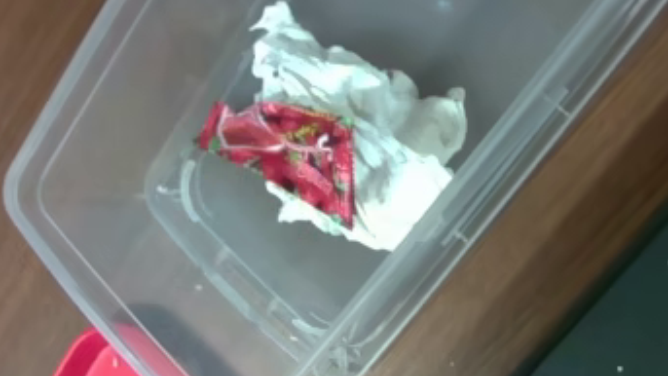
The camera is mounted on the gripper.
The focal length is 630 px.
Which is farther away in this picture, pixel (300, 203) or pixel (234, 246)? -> Pixel (234, 246) is the farther one.
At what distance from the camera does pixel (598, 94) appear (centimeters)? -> I'd say 31 centimeters.
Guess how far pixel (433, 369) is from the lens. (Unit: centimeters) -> 34 centimeters.
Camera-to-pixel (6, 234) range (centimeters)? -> Roughly 49 centimeters.
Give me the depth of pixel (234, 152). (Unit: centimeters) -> About 37 centimeters.
